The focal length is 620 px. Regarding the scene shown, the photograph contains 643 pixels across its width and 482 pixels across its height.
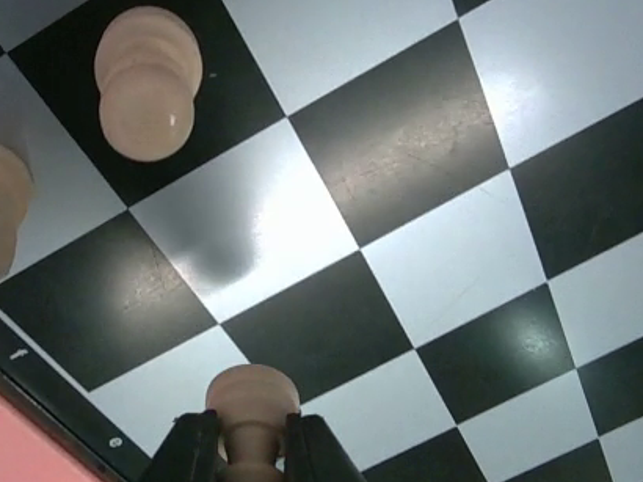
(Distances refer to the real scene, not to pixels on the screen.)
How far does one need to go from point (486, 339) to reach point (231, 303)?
6.0cm

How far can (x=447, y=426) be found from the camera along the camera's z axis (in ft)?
0.51

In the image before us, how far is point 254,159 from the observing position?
105 mm

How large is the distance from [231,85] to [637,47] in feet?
0.23

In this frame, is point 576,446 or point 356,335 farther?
point 576,446

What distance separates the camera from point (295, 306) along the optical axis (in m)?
0.12

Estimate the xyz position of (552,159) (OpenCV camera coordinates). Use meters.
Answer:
(0.043, -0.015, 0.121)

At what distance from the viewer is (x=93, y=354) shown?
11.8cm

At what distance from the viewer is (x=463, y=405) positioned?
15.4 cm

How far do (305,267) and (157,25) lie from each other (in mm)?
55

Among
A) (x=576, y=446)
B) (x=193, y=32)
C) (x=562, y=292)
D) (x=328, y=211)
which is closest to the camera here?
(x=193, y=32)

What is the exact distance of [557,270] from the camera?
0.14m

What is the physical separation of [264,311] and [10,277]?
0.159ft

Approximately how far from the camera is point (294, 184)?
0.11 meters

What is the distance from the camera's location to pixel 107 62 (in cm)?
8.2

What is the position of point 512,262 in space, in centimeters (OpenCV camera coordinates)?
(3.9, 0.4, 13.2)

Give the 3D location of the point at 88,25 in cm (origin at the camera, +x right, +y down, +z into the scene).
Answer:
(-3.4, -3.2, 8.7)

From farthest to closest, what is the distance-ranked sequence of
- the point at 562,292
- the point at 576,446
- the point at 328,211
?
the point at 576,446 > the point at 562,292 > the point at 328,211

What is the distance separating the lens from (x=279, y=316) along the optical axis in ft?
0.41

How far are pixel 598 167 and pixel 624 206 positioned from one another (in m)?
0.01

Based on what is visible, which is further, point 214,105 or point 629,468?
point 629,468

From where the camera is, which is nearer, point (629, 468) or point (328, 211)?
point (328, 211)

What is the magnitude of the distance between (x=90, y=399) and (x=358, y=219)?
0.220 ft
